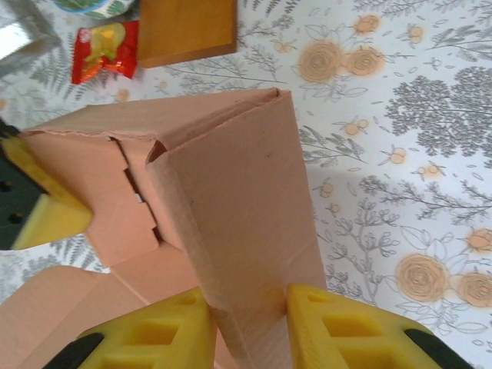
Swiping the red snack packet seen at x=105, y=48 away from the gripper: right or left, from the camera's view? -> Left.
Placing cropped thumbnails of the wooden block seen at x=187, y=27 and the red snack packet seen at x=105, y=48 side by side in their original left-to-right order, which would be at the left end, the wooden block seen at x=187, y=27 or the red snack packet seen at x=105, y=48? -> The red snack packet.
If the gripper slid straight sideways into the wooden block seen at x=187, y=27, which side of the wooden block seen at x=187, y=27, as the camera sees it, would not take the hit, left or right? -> Left.
